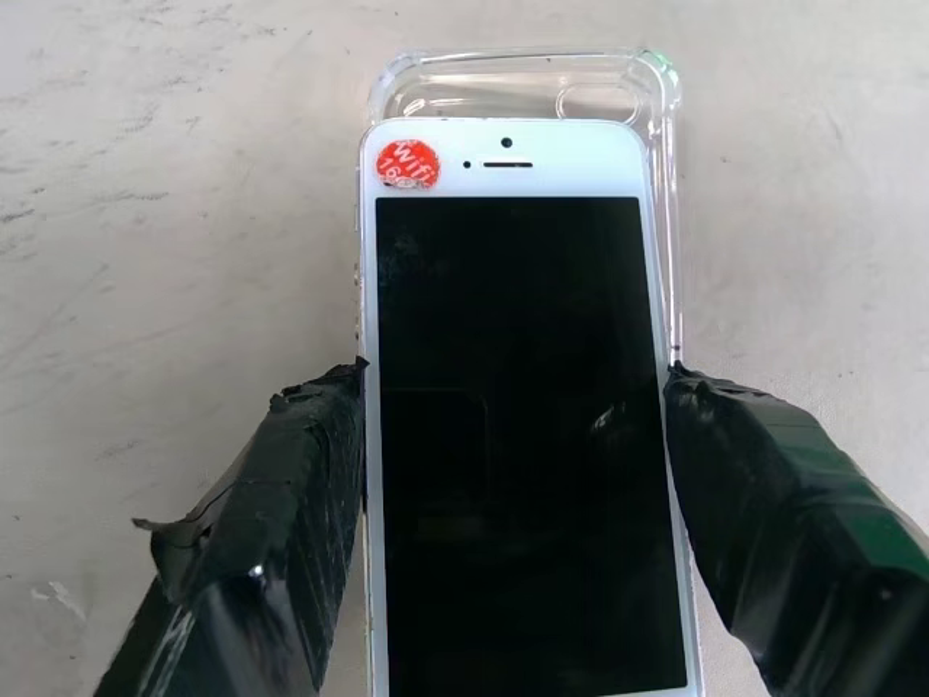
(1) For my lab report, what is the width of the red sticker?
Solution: 1.2 cm
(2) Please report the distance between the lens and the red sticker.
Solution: 10.7 cm
